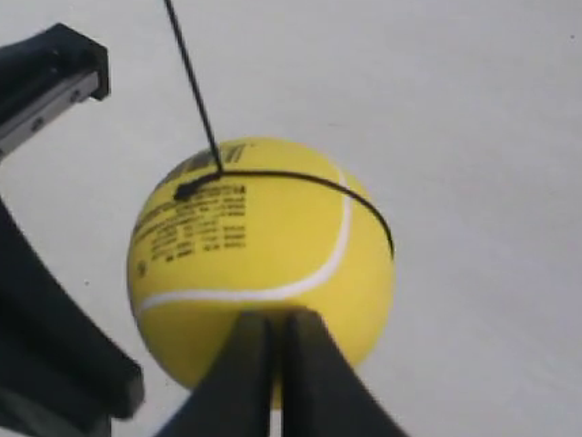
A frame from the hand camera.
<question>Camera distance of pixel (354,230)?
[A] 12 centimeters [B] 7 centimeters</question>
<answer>A</answer>
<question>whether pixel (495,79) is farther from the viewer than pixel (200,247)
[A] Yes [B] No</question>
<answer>A</answer>
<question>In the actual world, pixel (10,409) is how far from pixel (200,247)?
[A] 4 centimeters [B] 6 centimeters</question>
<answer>A</answer>
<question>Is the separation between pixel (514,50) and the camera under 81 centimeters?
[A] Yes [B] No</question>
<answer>A</answer>
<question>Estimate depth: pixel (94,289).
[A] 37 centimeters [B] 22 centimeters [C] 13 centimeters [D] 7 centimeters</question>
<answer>A</answer>
